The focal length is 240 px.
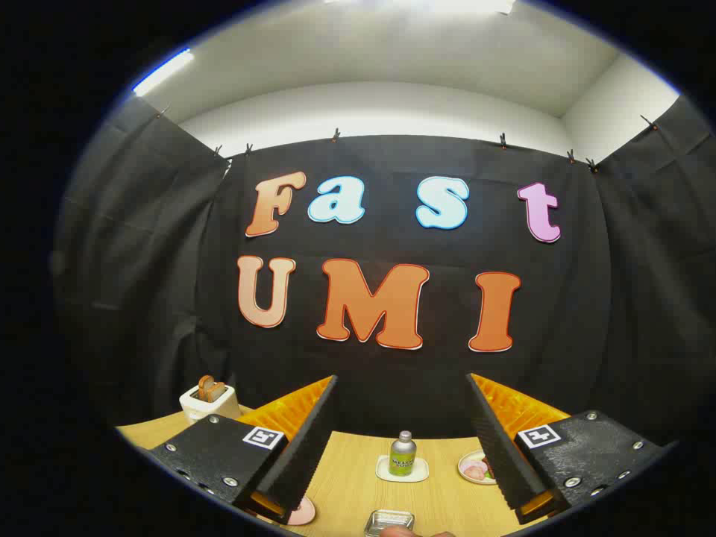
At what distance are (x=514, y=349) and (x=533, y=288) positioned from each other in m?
0.241

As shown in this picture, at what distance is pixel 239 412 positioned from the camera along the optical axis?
594 mm

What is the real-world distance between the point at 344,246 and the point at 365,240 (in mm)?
73

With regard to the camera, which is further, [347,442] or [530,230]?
[530,230]

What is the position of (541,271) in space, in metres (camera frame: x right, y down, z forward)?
(0.598, 0.004, 0.643)

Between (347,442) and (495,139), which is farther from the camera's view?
(495,139)

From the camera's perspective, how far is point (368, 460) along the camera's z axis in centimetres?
47.0

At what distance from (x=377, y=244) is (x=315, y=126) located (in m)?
0.886

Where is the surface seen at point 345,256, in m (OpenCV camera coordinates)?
(-0.043, -0.045, 0.825)

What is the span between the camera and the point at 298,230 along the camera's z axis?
2.951 feet

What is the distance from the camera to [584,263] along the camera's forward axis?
59.6 centimetres

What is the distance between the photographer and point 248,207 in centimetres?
100.0

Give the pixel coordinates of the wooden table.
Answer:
(354,462)

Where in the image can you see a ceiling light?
(164, 71)

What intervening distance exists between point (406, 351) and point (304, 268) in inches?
18.65

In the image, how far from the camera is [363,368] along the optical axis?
73.3 cm

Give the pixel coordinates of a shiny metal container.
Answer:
[388, 520]

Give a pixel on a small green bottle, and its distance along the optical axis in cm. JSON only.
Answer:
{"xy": [403, 453], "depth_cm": 36.3}

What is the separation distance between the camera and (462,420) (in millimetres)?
612

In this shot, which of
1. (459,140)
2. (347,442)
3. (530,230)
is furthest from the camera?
(459,140)

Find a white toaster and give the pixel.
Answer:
(209, 405)

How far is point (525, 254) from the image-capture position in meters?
0.669
